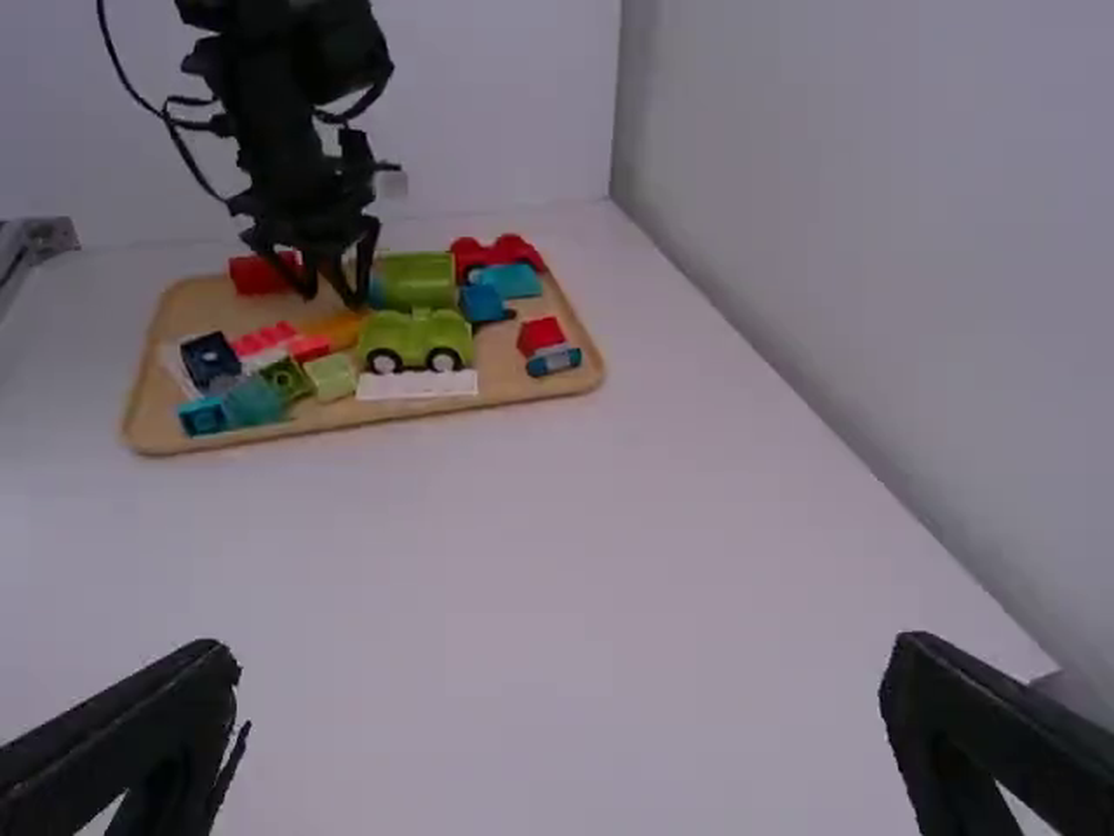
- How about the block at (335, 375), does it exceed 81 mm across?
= No.
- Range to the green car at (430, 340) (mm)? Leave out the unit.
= 571
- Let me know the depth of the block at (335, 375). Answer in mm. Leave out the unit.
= 537
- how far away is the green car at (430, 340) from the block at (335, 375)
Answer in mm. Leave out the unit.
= 83
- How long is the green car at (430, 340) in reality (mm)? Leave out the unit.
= 93
